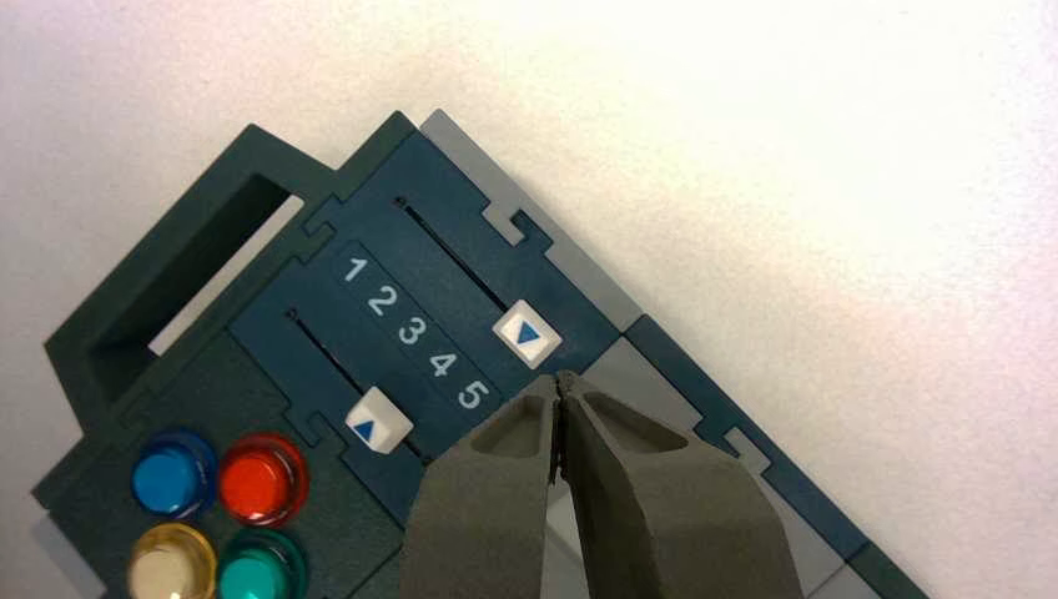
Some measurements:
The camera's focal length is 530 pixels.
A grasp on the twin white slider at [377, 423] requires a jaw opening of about 0.8 inches.
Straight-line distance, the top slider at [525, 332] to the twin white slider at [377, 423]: 2.2 inches.
